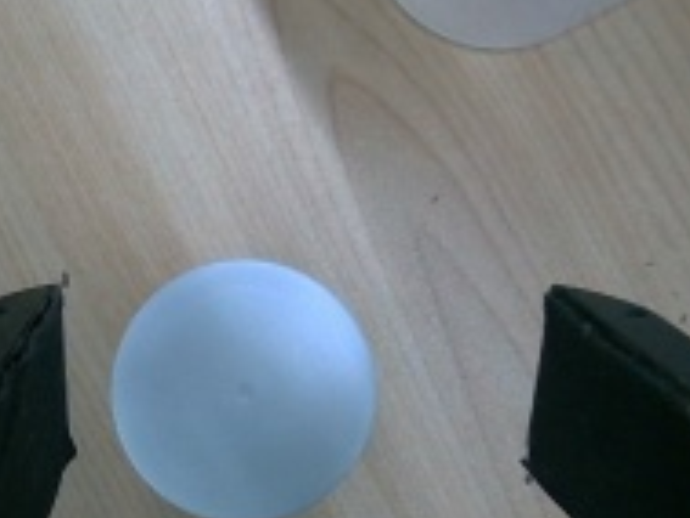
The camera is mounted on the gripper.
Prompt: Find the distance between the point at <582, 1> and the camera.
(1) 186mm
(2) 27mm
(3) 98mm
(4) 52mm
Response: 1

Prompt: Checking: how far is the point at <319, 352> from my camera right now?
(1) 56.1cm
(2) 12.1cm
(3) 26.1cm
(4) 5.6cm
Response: 2

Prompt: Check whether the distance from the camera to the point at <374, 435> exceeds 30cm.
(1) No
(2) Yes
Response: 1

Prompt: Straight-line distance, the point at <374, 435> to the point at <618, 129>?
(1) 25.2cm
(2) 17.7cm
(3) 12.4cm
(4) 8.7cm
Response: 4

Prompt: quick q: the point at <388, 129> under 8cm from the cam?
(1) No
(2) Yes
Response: 1

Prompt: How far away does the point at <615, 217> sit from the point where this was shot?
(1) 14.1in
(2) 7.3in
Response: 2

